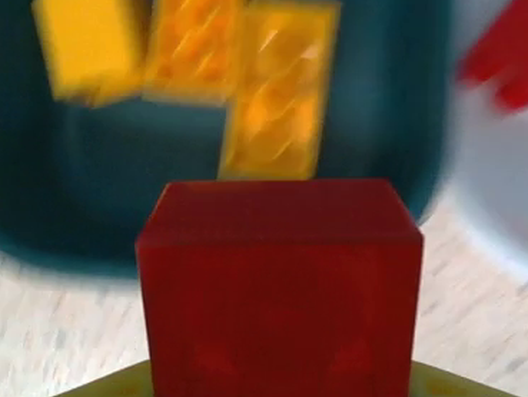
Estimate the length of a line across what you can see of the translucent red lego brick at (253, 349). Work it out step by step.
Real size ~ 3.0 cm
Edge pixels: (150, 349), (411, 349)
Size in the image = 411 - 150 = 261 px
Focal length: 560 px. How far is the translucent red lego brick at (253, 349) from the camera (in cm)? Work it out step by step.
Depth = focal length * real size / size in the image = 560 * 3.0 / 261 = 6.4 cm
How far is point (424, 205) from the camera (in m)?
0.156
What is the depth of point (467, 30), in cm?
22.0
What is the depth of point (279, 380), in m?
0.064
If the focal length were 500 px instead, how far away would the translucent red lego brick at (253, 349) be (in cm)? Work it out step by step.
Depth = focal length * real size / size in the image = 500 * 3.0 / 261 = 5.7 cm
